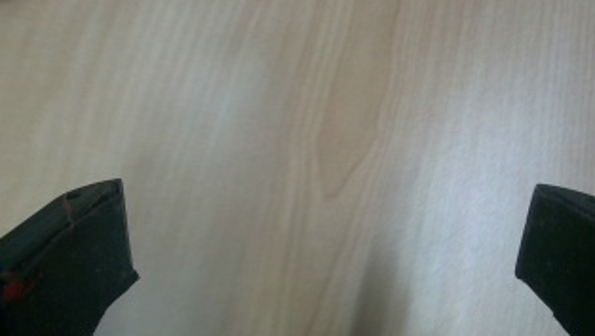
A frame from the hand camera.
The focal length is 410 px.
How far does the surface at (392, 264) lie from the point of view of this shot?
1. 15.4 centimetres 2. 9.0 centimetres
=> 1
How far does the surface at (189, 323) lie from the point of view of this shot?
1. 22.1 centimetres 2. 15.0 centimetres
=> 2
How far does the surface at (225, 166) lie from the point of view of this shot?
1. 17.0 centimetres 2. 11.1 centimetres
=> 1
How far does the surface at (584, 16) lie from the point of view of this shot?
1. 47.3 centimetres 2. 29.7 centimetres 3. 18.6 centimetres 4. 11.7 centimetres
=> 3
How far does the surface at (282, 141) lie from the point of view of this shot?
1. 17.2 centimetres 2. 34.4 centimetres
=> 1
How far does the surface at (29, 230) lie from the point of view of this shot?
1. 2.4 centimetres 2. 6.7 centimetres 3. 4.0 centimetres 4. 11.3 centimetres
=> 2
